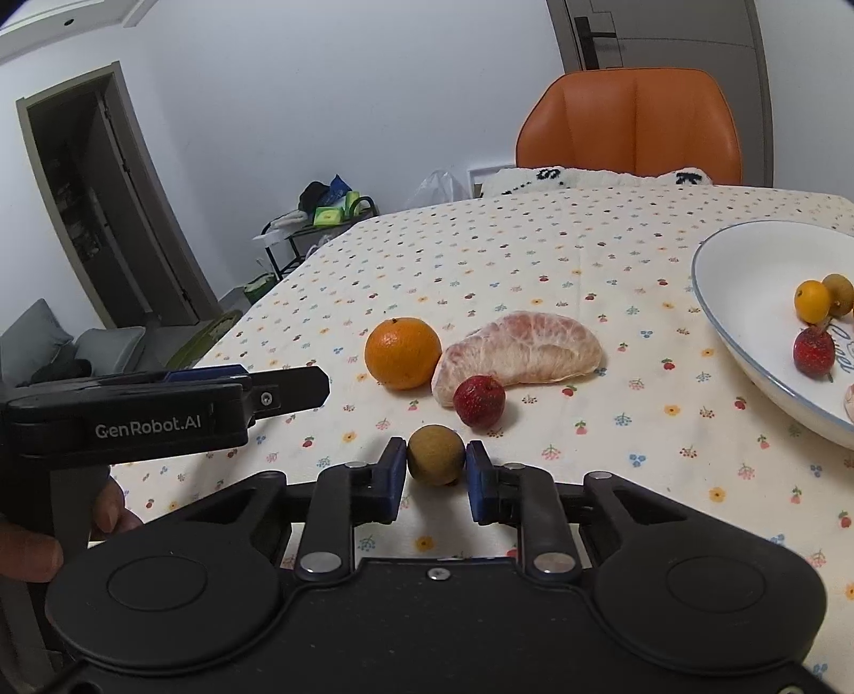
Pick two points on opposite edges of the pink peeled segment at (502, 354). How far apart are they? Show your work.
Actual size: about 8.4 cm
Opposite edges: (435, 370), (592, 334)
Size in pixels = sqrt((592 - 435)^2 + (370 - 334)^2) = 161 px
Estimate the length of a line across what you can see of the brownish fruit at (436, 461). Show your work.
Actual size: about 2.2 cm
Opposite edges: (436, 424), (436, 486)
Size in pixels = 486 - 424 = 62 px
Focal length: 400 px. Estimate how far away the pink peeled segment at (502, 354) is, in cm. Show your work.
Distance = focal length * actual size / size in pixels = 400 * 8.4 / 161 = 20.9 cm
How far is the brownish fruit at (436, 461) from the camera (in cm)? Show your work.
Distance = focal length * actual size / size in pixels = 400 * 2.2 / 62 = 14.2 cm
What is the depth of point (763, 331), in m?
0.168
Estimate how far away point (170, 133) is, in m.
1.854
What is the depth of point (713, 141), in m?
0.473
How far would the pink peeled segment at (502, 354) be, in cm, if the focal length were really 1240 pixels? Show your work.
Distance = focal length * actual size / size in pixels = 1240 * 8.4 / 161 = 64.7 cm
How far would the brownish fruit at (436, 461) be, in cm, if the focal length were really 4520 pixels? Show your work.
Distance = focal length * actual size / size in pixels = 4520 * 2.2 / 62 = 160.4 cm
